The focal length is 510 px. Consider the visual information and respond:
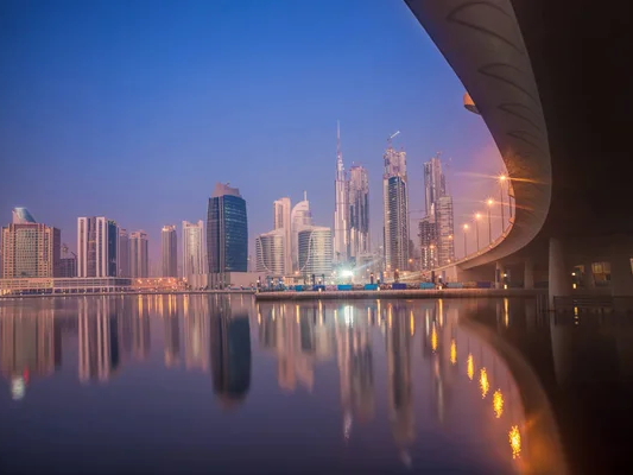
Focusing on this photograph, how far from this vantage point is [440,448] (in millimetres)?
10783

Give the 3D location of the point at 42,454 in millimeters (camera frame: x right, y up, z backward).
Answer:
(-6045, -4778, -11377)

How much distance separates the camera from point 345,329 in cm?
3748

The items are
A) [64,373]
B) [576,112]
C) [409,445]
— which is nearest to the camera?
[409,445]

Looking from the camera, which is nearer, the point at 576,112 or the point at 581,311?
the point at 576,112

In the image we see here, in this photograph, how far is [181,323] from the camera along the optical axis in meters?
51.0

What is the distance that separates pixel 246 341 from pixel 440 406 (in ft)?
66.6

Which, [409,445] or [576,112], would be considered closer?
[409,445]

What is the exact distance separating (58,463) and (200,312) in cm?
6190

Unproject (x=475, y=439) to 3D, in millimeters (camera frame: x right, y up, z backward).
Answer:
(3473, -4420, -11190)

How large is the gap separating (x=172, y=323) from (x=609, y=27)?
157 feet

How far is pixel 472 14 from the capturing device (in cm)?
1033

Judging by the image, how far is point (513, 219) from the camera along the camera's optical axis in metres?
43.7

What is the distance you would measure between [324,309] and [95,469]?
187 feet

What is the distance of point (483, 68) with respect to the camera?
41.3ft

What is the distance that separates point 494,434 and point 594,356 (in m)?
12.5

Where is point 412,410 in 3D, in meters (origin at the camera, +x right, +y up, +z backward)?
(2.62, -4.72, -14.00)

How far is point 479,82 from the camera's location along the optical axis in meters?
13.5

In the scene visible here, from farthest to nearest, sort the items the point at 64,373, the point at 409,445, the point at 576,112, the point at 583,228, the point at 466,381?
1. the point at 583,228
2. the point at 64,373
3. the point at 466,381
4. the point at 576,112
5. the point at 409,445

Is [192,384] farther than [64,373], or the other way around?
[64,373]

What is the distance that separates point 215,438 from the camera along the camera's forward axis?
12.1 metres

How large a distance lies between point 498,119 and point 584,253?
55.9m

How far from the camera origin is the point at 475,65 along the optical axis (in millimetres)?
12423
